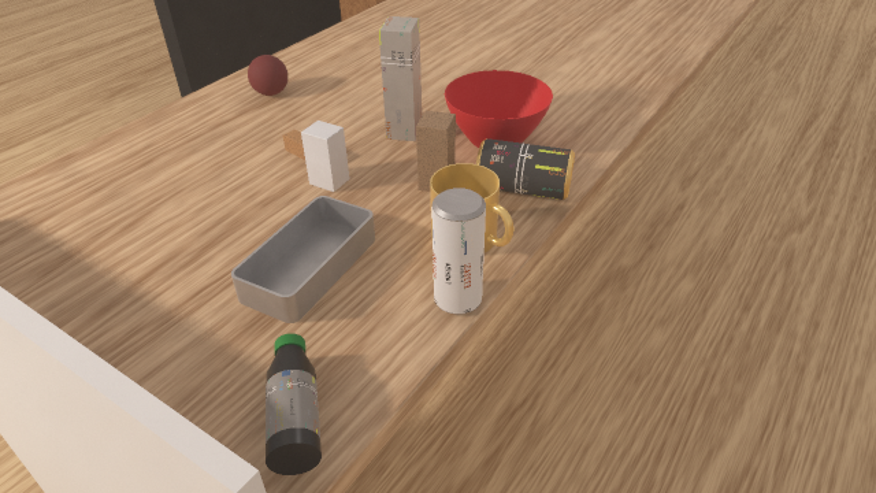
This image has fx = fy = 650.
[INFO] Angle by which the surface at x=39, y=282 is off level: 0 deg
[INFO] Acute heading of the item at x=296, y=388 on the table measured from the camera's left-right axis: 79 deg
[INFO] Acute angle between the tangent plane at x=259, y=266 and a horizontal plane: 89 deg
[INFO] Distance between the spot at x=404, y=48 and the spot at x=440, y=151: 0.168 m
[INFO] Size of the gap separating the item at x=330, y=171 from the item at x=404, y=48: 0.117 m
